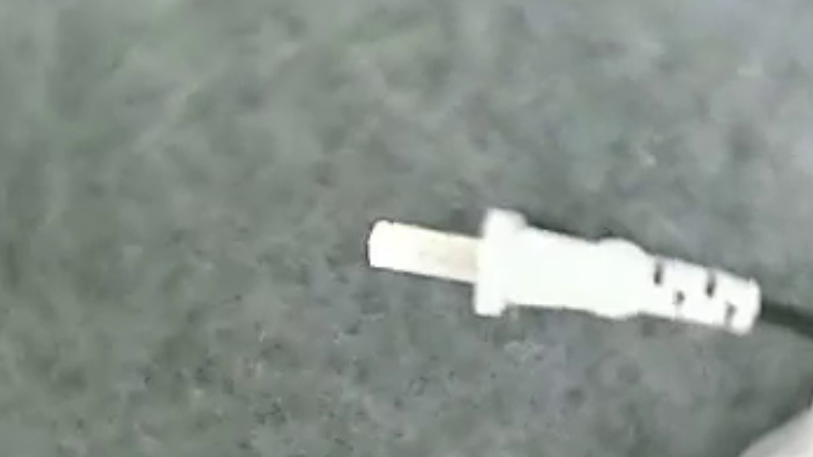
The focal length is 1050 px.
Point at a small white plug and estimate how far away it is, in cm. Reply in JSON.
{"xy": [521, 265], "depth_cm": 16.0}
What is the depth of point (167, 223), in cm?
16.8
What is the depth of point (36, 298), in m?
0.175
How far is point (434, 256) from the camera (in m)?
0.167
